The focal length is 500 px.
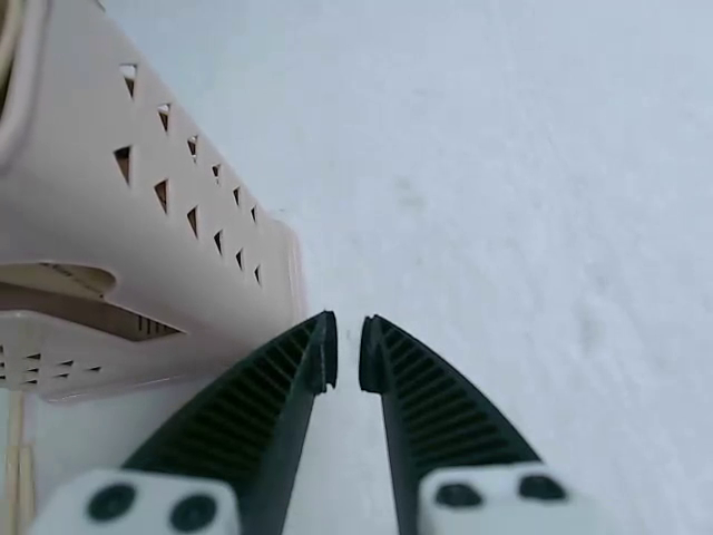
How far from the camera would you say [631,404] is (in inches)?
7.66

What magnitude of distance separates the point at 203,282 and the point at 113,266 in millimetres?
35

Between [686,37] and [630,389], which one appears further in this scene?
[686,37]

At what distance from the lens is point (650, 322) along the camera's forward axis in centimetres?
20.4

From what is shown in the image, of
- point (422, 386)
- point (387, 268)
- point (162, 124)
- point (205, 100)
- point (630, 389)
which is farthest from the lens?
point (205, 100)

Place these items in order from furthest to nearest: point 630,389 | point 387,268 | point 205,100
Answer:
point 205,100 → point 387,268 → point 630,389

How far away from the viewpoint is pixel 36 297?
0.156 m

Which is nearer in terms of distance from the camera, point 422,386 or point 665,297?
point 422,386

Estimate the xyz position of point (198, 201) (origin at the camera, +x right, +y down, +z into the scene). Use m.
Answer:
(-0.057, -0.022, 0.169)

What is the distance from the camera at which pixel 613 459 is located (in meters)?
0.189

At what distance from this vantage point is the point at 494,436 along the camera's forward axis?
0.300 feet

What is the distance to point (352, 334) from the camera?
233 mm

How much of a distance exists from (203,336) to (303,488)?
3.06 inches

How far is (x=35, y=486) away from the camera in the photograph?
242 mm

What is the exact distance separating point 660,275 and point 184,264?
0.613ft

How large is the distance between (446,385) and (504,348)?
115 mm

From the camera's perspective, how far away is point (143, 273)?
145 mm

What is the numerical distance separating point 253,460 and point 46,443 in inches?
8.73

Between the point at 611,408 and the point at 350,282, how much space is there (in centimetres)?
12.3

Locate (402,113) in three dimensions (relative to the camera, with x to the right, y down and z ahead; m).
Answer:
(0.019, -0.085, 0.276)

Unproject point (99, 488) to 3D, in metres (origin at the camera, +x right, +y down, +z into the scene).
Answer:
(-0.040, 0.033, 0.075)

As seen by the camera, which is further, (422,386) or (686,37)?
(686,37)

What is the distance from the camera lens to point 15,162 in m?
0.099
